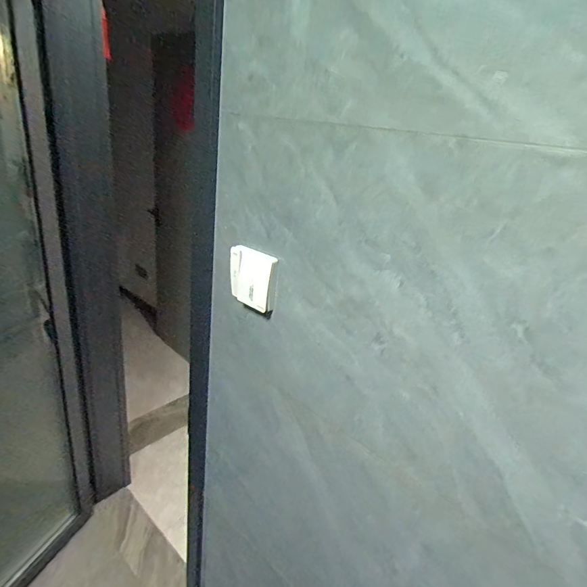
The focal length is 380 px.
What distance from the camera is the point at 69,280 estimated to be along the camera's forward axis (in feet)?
3.805

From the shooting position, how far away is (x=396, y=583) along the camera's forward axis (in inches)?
21.38

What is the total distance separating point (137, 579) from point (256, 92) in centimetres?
161.1

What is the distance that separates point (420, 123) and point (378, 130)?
0.156 ft

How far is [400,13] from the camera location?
377 mm

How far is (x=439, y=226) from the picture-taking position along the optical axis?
1.305ft

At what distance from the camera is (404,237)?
1.393 ft

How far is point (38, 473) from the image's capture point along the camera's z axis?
155.3 centimetres

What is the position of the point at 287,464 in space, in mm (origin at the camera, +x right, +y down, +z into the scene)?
(-10, 299, 664)

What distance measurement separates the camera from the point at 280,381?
62.5cm

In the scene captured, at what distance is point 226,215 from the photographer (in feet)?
2.025

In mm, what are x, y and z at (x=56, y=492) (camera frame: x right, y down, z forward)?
(-989, 831, 1587)

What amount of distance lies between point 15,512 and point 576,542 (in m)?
1.925

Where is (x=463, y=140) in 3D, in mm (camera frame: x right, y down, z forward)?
(163, -147, 365)

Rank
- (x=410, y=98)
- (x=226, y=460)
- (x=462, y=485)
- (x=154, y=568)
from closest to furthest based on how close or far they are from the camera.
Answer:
(x=410, y=98), (x=462, y=485), (x=226, y=460), (x=154, y=568)

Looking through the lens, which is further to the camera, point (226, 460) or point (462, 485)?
point (226, 460)

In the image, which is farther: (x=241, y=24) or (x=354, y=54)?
(x=241, y=24)

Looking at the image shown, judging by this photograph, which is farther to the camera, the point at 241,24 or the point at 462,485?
the point at 241,24

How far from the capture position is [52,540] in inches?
54.92

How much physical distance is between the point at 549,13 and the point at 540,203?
0.485 feet

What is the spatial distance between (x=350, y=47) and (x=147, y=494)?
1.853 m

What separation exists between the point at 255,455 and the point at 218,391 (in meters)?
0.143

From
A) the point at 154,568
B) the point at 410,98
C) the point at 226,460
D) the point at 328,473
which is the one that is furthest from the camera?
the point at 154,568
